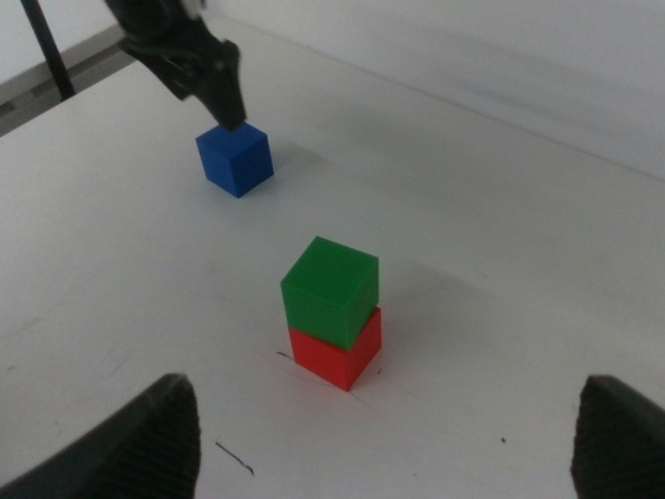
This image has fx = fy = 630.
[INFO] the spot at x=352, y=239 distance to camera: 581 millimeters
[INFO] measured depth of the spot at x=421, y=128: 683 millimeters
[INFO] 3D distance between the spot at x=495, y=115 and the spot at x=291, y=146: 230 millimeters
[INFO] viewer distance to the spot at x=625, y=72: 577 millimeters
[INFO] dist the spot at x=216, y=275 to the spot at x=625, y=72: 420 millimeters
[INFO] the spot at x=216, y=275 z distance from camera: 563 millimeters
[INFO] range the spot at x=421, y=128 to the spot at x=352, y=239: 179 millimeters
[INFO] the spot at x=495, y=115 depth from viewpoint: 695 millimeters
